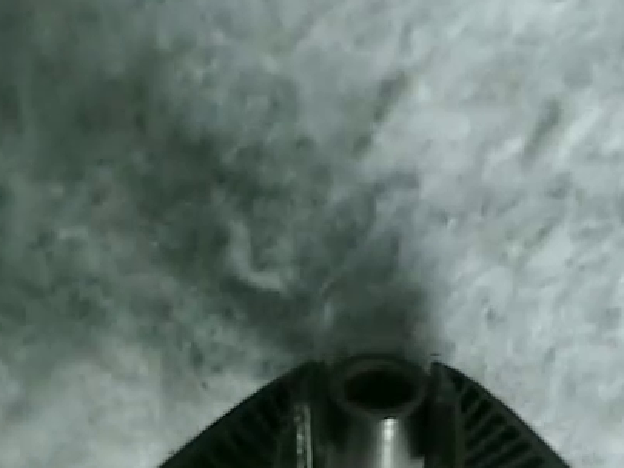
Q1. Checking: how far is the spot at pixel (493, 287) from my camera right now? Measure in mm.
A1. ~117 mm

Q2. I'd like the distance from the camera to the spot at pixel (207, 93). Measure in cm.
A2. ~11.5 cm

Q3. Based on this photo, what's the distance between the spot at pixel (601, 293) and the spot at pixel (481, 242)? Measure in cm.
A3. ~2.3 cm

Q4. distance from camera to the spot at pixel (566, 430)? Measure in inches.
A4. ~4.8 in

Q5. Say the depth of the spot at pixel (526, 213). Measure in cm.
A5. ~11.3 cm

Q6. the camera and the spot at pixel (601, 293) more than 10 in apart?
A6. no

